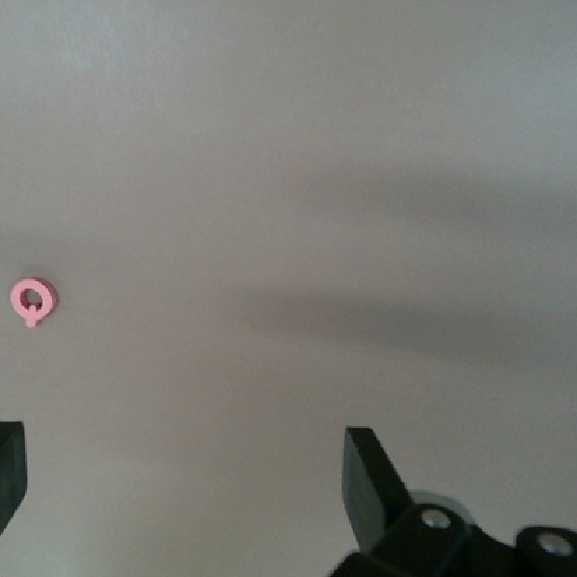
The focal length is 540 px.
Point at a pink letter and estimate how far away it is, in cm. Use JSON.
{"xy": [31, 299], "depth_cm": 41.7}
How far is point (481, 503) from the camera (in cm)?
42.5
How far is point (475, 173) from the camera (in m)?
0.362
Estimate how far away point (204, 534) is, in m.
0.458
